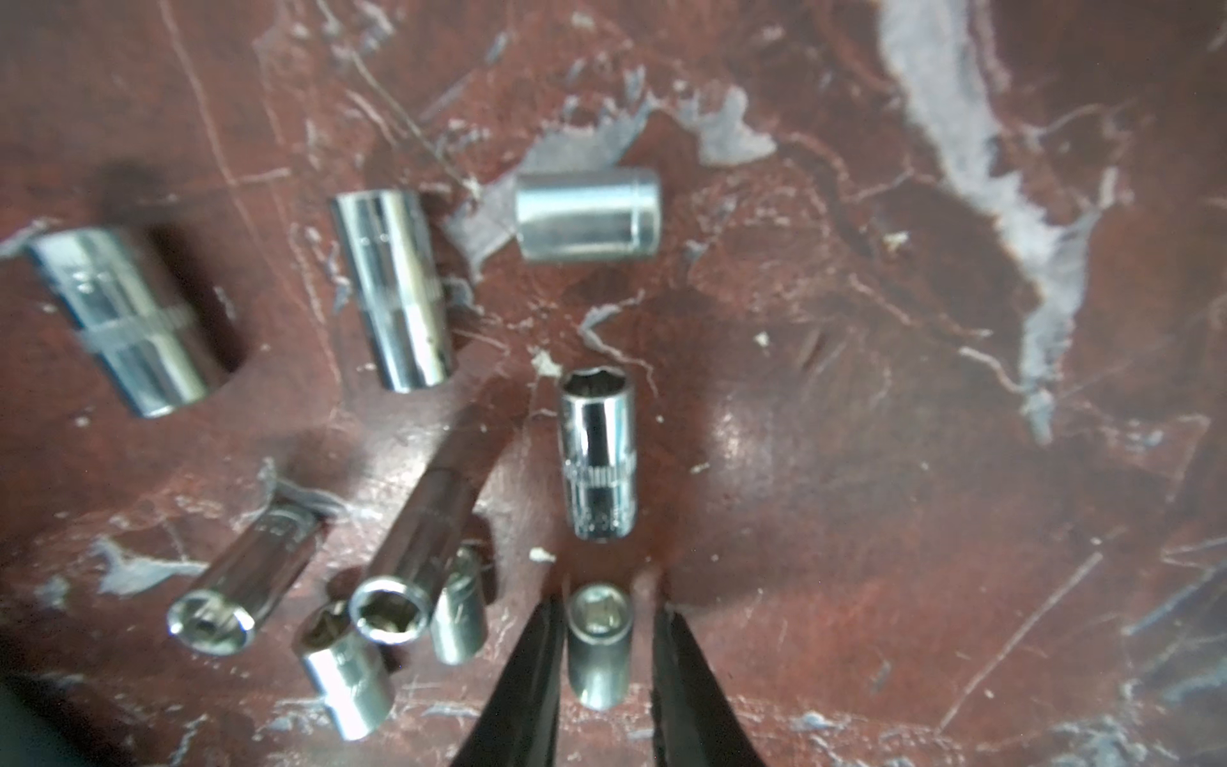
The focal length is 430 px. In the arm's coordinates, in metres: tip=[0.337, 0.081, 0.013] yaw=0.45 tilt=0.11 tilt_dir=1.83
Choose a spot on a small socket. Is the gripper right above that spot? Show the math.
Small socket: at (599, 653)
Going straight down, the gripper lands at: (606, 622)
Gap right in the image ~ -0.002 m
Gap up in the image ~ 0.003 m
Image right, in the arm's axes = (cos(yaw), sin(yaw)) = (cos(0.45), sin(0.45)) = (0.900, 0.435)
Image up, in the arm's axes = (-sin(yaw), cos(yaw)) = (-0.435, 0.900)
Move = gap right * image right + gap up * image up = -0.002 * (0.900, 0.435) + 0.003 * (-0.435, 0.900) = (-0.003, 0.002) m
New position = tip + move = (0.337, 0.081) + (-0.003, 0.002) = (0.334, 0.083) m
Distance to move = sqrt((-0.003)**2 + 0.002**2) = 0.004 m
Lined up (within 0.02 m)? 0.004 < 0.02, so yes
